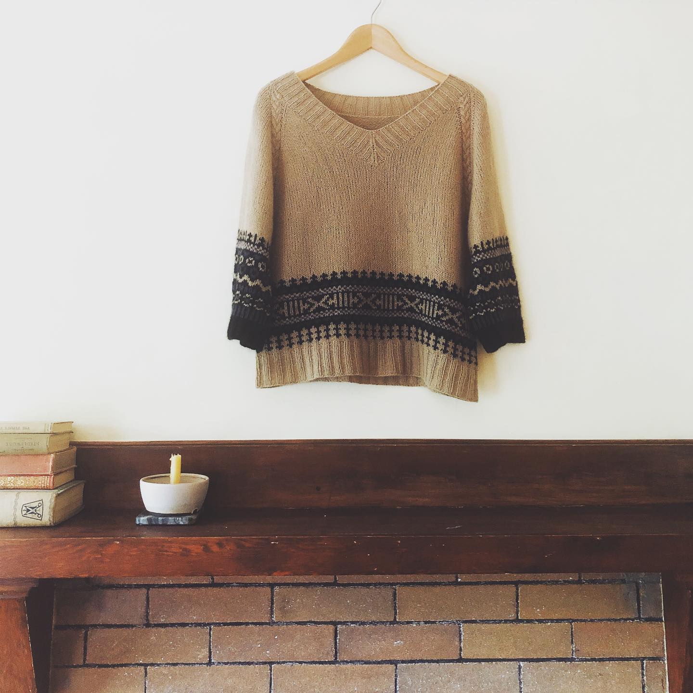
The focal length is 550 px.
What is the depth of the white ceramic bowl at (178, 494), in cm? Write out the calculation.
Endpoints: (139, 490), (208, 489)
Actual size: about 13.9 cm
Size in the image = sqrt((208 - 139)^2 + (490 - 489)^2) = 69 px
Depth = focal length * actual size / size in the image = 550 * 13.9 / 69 = 110.8 cm
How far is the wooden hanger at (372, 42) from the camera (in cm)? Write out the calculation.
Endpoints: (297, 76), (447, 76)
Actual size: about 36.0 cm
Size in the image = 447 - 297 = 150 px
Depth = focal length * actual size / size in the image = 550 * 36.0 / 150 = 132.0 cm
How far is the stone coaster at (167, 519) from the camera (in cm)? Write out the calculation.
Endpoints: (135, 518), (197, 518)
Actual size: about 12.4 cm
Size in the image = 197 - 135 = 62 px
Depth = focal length * actual size / size in the image = 550 * 12.4 / 62 = 110.0 cm
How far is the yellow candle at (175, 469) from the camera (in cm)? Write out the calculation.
Endpoints: (175, 454), (175, 484)
Actual size: about 6.2 cm
Size in the image = 484 - 454 = 30 px
Depth = focal length * actual size / size in the image = 550 * 6.2 / 30 = 113.7 cm
